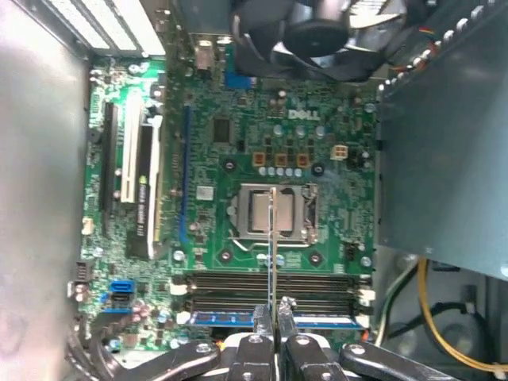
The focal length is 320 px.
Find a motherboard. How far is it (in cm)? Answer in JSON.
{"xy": [194, 140], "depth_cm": 26.5}
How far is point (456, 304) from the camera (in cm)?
27.6
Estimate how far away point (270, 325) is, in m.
0.132
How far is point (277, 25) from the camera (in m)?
0.172
